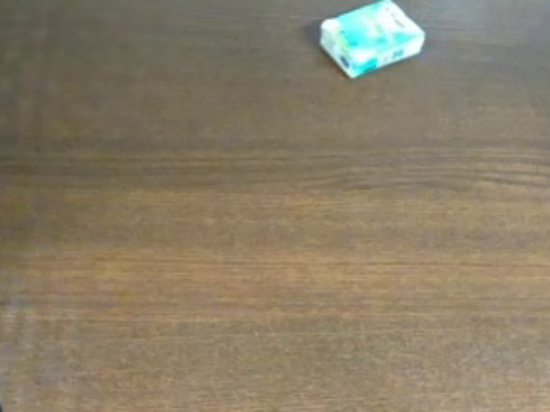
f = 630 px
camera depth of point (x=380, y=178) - 46.6 cm
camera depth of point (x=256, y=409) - 36.6 cm
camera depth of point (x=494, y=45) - 56.6 cm
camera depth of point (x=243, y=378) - 37.5 cm
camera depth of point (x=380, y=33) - 52.2 cm
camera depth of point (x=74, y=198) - 43.4 cm
